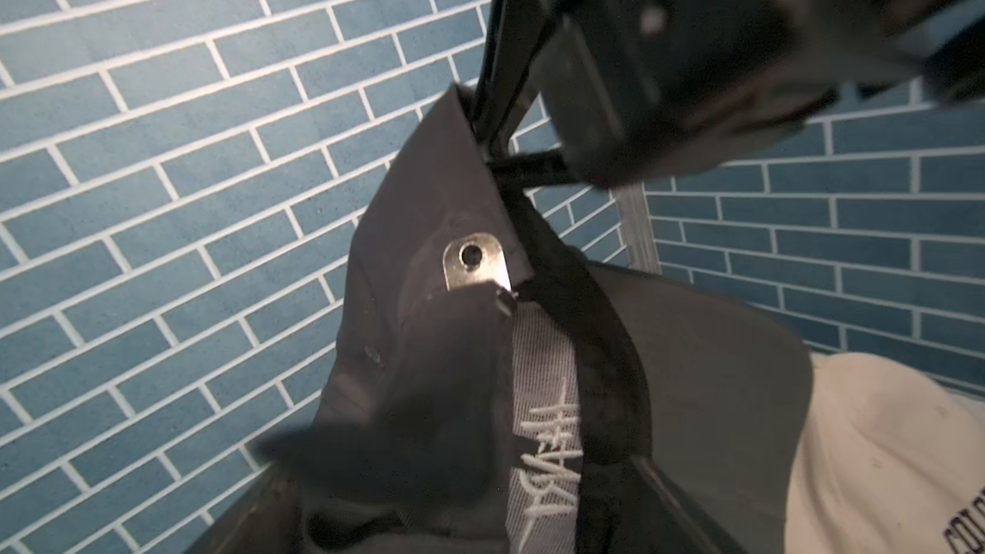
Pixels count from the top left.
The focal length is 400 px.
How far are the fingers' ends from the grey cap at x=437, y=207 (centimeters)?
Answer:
Distance is 6.3 cm.
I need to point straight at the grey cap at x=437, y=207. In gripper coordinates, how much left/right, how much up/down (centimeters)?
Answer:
It's 0.6 cm left and 4.5 cm up in the gripper's frame.
